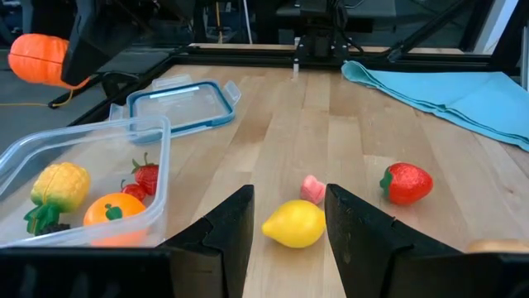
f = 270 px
**Which side of the strawberry at (147, 175) is the inner side, facing the lemon, in the image, left or right? Answer in JSON.**
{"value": "right"}

**Dragging the mouse pointer from the strawberry at (147, 175) to the lemon in this image, which way would it move, right or left? Answer in JSON.**
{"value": "right"}

**For the quickest grab of the orange fruit at (111, 210), should the gripper parked at the right or left edge of the picture be used? Answer in JSON.**
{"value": "left"}

**Splitting the photo into two halves along a vertical line through the gripper, is the orange fruit at (111, 210) missing from the left or right part? Answer in JSON.**
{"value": "right"}

